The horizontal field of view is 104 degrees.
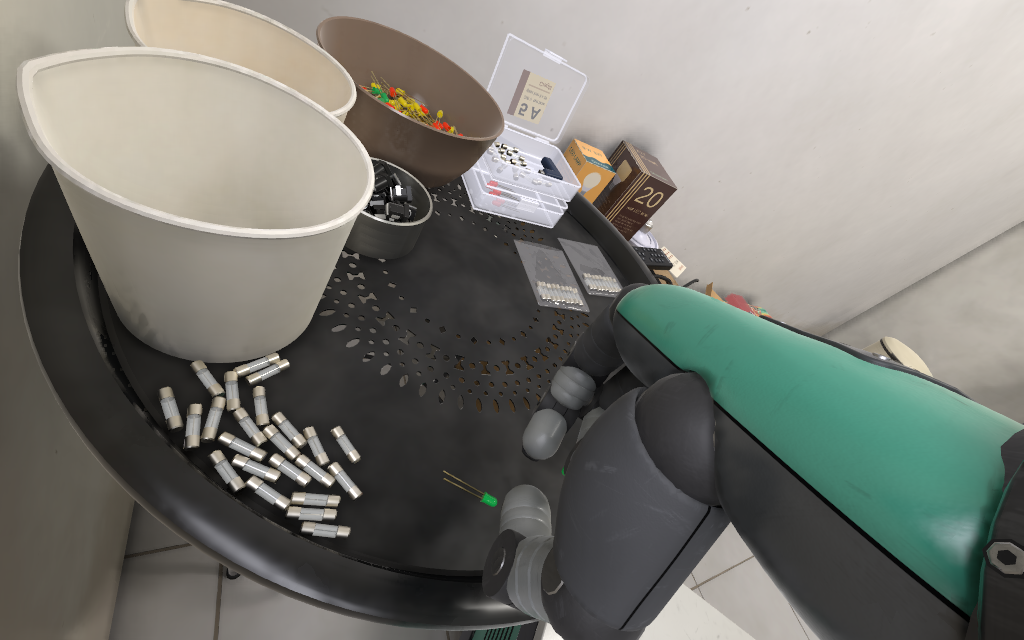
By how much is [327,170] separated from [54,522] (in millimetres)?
347

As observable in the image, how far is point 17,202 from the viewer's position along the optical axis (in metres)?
0.22

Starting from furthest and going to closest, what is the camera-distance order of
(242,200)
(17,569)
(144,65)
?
(17,569) → (242,200) → (144,65)

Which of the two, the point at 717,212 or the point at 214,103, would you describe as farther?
the point at 717,212

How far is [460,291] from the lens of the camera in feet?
1.02

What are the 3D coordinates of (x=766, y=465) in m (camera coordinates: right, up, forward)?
(0.044, -0.025, 0.069)

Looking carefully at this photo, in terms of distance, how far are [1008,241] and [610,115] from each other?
2.12 m

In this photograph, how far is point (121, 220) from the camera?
125 millimetres

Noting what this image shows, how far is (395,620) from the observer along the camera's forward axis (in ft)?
0.51

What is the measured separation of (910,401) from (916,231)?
6.345ft

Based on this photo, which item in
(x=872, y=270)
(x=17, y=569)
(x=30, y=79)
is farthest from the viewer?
(x=872, y=270)

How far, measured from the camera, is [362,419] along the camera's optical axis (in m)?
0.21

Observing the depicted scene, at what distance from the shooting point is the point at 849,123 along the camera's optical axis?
85.5cm

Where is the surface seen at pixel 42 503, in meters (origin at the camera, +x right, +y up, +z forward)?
(-0.324, -0.127, 0.279)

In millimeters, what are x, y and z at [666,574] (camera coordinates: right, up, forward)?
(35, -58, 93)

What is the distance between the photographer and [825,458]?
0.06 meters

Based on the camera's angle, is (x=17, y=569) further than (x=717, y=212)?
No

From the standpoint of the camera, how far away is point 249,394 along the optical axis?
19.5 cm

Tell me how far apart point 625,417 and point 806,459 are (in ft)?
0.12

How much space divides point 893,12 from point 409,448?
1.00 metres

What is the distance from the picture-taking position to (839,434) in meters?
0.06

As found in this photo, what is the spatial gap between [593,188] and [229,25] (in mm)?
532
